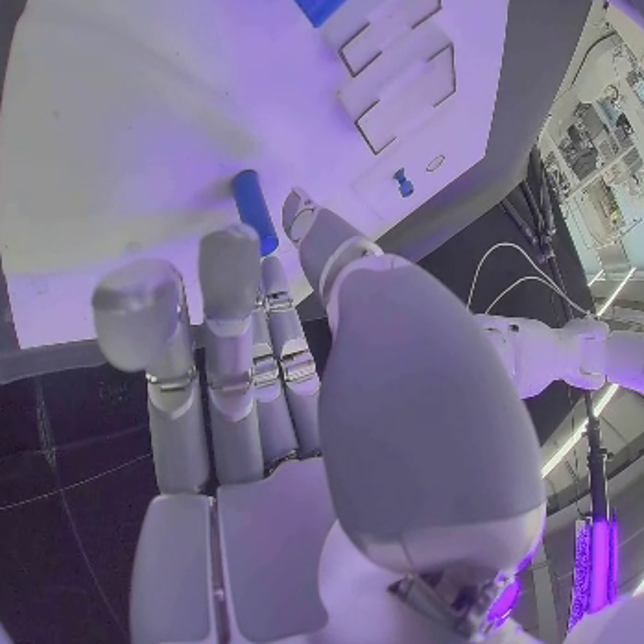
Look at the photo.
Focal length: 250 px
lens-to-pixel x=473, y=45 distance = 106 millimeters.
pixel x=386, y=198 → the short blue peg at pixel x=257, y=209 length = 171 millimeters.
